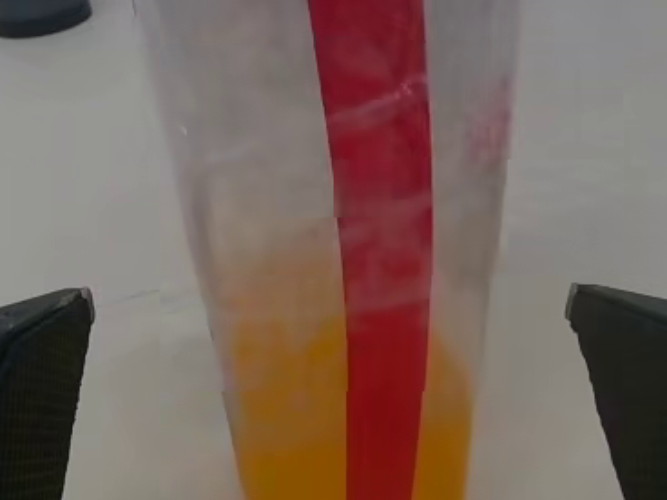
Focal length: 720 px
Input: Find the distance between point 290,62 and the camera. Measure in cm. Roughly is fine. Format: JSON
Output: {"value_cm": 9}
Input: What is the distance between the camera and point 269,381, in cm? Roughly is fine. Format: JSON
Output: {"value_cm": 11}
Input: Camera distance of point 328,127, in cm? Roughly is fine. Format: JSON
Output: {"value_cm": 9}
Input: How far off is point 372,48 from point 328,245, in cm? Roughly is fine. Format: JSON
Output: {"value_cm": 3}
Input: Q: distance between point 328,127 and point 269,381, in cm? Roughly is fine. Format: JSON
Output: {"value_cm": 4}
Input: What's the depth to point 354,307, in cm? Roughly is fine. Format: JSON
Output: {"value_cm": 11}
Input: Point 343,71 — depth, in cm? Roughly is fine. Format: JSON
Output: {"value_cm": 9}
